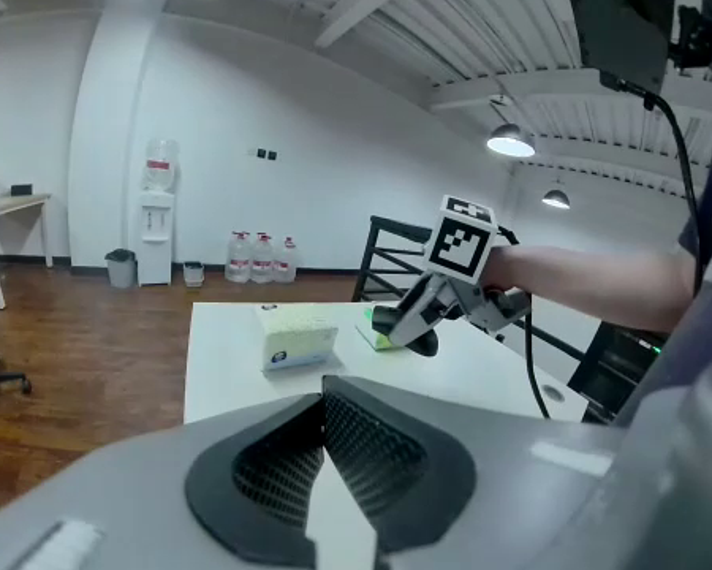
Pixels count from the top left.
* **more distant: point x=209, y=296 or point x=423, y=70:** Point x=423, y=70
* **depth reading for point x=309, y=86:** 209 cm
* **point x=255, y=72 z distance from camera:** 174 cm
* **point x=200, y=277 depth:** 197 cm
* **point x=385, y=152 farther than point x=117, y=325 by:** 174 cm
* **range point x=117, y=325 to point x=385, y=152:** 338 cm
